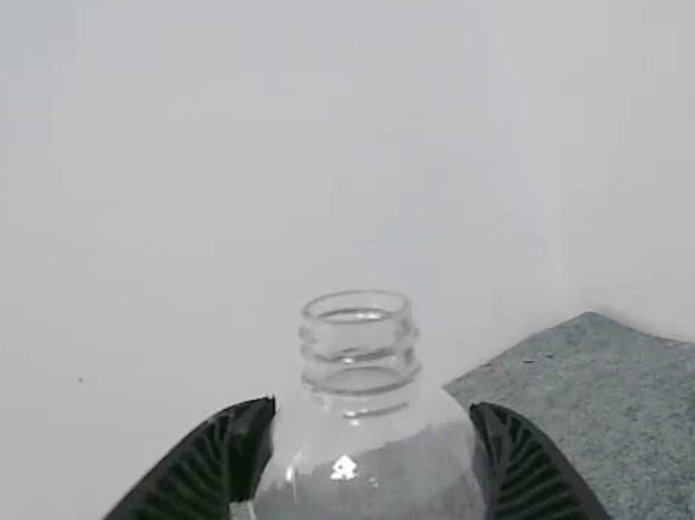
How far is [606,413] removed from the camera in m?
0.46

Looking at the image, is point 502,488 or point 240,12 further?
point 240,12

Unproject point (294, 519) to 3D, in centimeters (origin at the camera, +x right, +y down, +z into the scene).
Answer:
(-0.9, 4.3, 10.7)

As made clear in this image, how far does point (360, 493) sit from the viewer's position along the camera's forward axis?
0.339 ft

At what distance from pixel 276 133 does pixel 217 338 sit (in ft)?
0.53

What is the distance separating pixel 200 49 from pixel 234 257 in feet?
0.50

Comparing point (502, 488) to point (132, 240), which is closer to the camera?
point (502, 488)

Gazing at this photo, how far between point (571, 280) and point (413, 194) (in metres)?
0.20

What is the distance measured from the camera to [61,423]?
44.8 centimetres

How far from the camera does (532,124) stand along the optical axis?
1.990 feet

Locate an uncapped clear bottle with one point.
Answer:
(359, 356)

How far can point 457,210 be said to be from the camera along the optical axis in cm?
58.0

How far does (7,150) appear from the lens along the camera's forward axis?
435 mm

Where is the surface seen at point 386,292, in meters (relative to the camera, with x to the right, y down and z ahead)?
(0.033, 0.028, 0.550)

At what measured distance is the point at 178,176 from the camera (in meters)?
0.48

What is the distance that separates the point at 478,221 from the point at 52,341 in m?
0.36

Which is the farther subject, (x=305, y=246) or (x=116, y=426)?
(x=305, y=246)

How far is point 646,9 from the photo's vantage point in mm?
498
